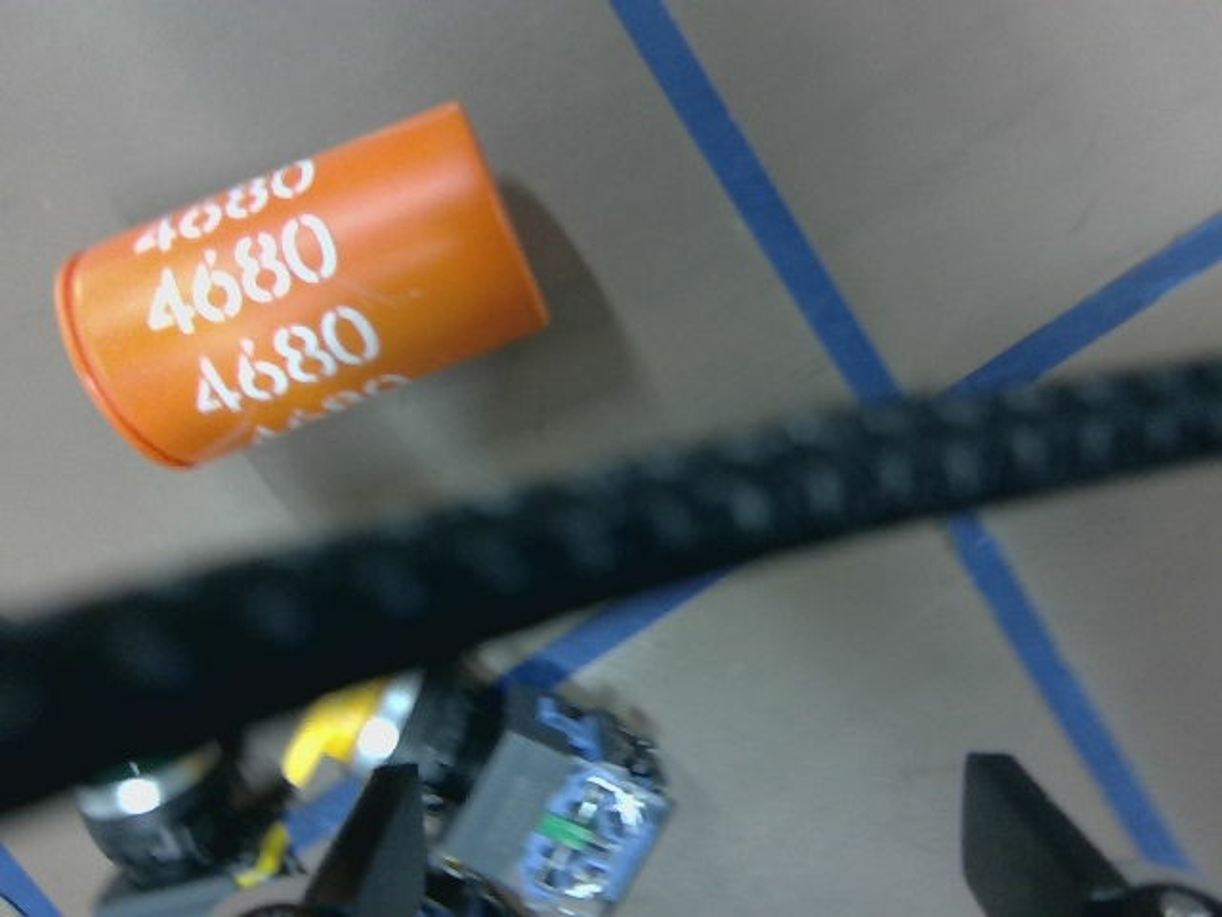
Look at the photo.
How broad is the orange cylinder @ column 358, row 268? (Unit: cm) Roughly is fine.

4cm.

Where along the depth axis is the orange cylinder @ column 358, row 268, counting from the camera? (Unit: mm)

155mm.

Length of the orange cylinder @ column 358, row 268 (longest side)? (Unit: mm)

80mm.

